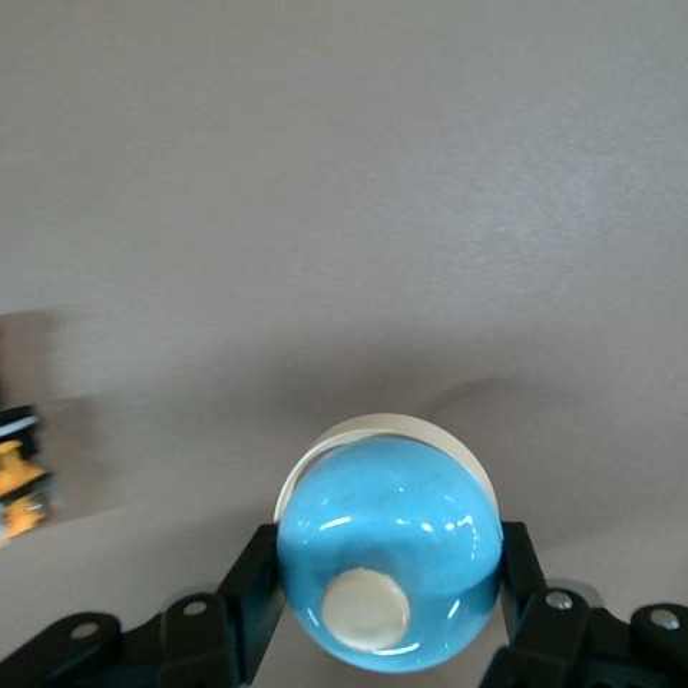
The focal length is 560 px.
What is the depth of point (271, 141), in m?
0.191
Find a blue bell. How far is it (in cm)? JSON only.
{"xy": [390, 553], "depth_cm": 12.2}
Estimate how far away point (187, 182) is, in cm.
19.3
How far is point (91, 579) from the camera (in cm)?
20.7
